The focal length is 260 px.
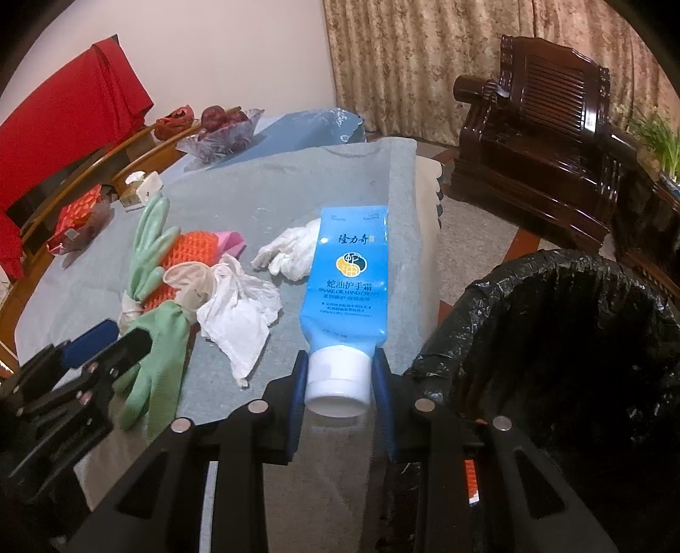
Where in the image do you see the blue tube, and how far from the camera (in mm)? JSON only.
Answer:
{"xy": [347, 277], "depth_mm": 151}

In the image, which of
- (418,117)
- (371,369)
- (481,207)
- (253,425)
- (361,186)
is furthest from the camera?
(418,117)

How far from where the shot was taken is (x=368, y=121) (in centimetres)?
201.9

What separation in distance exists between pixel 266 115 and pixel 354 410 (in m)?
2.23

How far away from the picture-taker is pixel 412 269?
193 mm

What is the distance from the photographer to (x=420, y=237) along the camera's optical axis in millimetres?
227

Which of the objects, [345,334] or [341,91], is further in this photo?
[341,91]

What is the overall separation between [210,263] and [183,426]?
19.0cm

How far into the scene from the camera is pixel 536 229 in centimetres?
94.5

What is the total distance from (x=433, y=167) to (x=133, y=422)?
0.52 m

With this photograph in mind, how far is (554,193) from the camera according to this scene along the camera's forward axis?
0.74 m

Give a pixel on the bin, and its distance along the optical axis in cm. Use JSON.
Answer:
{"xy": [553, 340], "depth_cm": 19.8}

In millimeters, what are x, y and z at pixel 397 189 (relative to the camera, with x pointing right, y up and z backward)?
(60, 106, -256)

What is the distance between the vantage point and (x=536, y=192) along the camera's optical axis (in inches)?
31.43

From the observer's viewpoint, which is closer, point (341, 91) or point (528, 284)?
point (528, 284)

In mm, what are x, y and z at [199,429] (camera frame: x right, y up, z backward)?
(-45, -45, -66)

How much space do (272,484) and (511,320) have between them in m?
0.20

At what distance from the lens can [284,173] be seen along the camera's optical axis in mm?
376

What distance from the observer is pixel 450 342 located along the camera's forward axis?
0.453 ft
